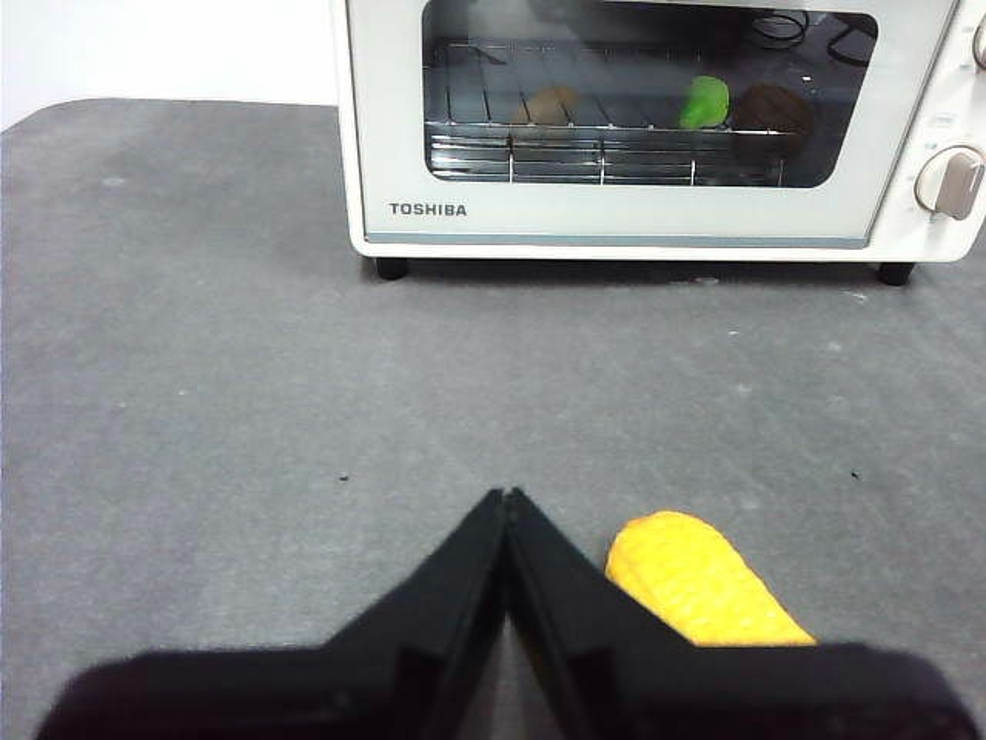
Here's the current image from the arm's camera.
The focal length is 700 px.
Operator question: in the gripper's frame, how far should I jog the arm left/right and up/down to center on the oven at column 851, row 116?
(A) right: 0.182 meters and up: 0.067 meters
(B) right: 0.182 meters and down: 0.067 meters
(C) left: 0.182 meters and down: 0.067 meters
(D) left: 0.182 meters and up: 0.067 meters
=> A
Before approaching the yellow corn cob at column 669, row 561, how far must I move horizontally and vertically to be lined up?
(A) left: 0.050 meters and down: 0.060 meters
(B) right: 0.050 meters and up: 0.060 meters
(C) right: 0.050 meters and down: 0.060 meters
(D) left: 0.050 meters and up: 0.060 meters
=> C
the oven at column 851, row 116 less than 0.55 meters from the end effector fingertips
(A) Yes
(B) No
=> A
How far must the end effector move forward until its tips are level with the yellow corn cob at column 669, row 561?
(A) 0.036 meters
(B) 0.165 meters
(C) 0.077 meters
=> C
